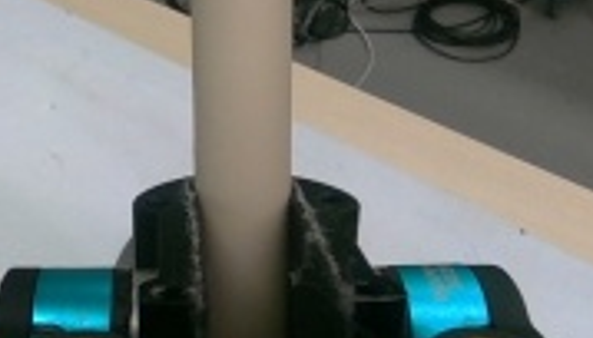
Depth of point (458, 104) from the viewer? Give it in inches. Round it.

60 inches

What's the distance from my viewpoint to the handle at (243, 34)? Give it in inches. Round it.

4 inches

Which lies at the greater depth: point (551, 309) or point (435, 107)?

Point (435, 107)

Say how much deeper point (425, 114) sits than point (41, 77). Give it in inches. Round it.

38 inches

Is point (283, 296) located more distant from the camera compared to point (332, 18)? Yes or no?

No

